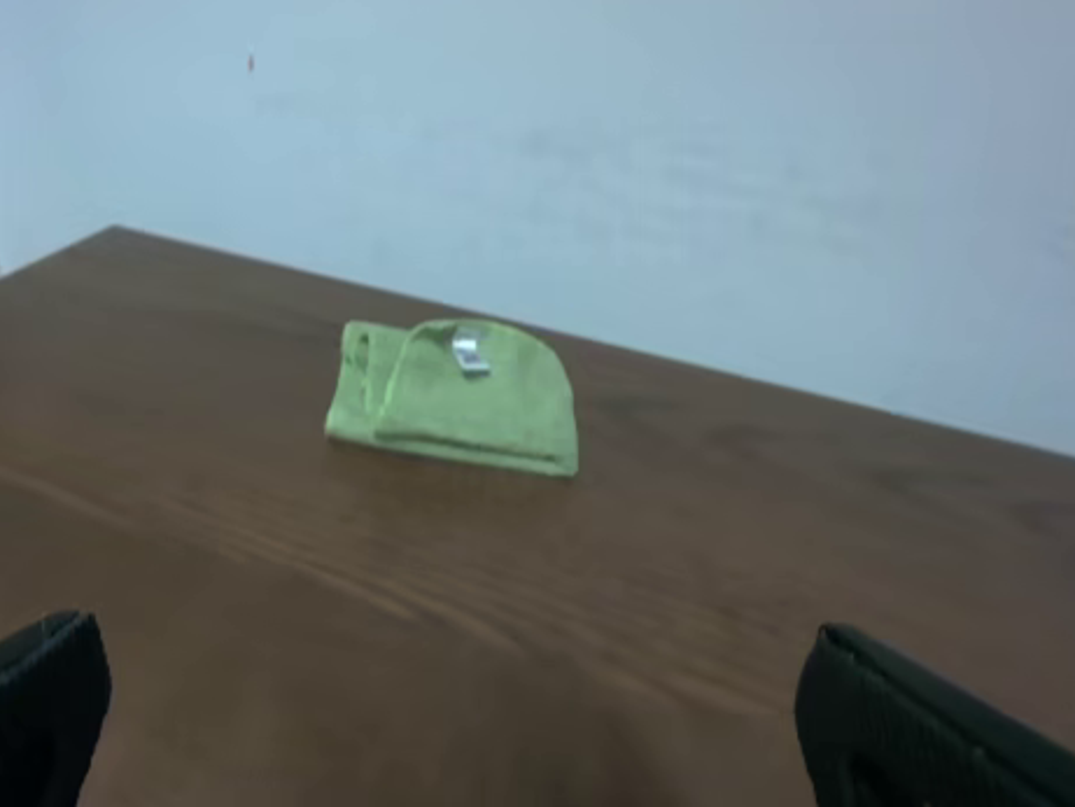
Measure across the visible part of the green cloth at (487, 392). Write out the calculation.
Real span ≈ 15.7 cm
Edge pixels: (341, 370), (572, 406)
Apparent span = √((572 − 341)² + (406 − 370)²) = 234 px
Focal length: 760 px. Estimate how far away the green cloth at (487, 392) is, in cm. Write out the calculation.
Depth = focal length × real span ÷ apparent span = 760 × 15.7 ÷ 234 = 51.0 cm
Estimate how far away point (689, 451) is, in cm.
53.1
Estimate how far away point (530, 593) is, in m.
0.41
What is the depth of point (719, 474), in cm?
51.3
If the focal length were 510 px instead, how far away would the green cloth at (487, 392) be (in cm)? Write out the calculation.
Depth = focal length × real span ÷ apparent span = 510 × 15.7 ÷ 234 = 34.2 cm
